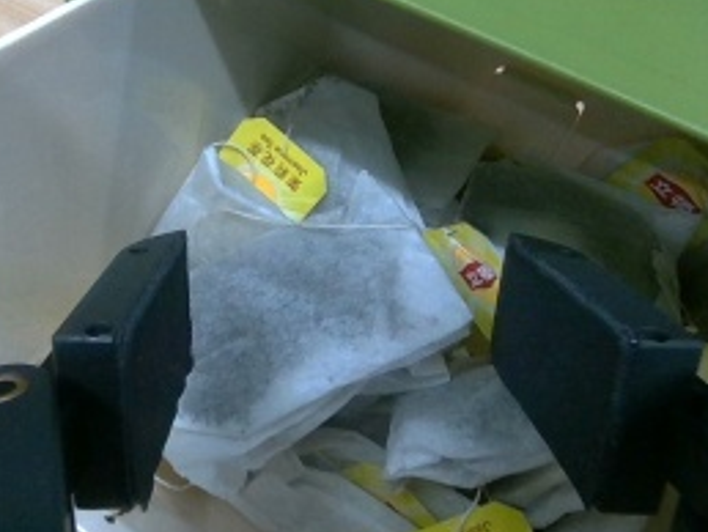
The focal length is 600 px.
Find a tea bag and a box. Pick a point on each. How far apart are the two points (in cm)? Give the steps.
Tea bag: at (465, 440), depth ≈ 11.0 cm
Box: at (69, 119), depth ≈ 11.1 cm
Offset across the image ≈ 9.5 cm
Depth offset = 11.1 − 11.0 = 0.1 cm
Straight-line distance = √(offset across the image² + depth offset²) = √(9.5² + 0.1²) = 9.5 cm
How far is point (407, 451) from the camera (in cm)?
11.1
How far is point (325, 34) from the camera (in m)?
0.176
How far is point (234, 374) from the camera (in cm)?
11.5
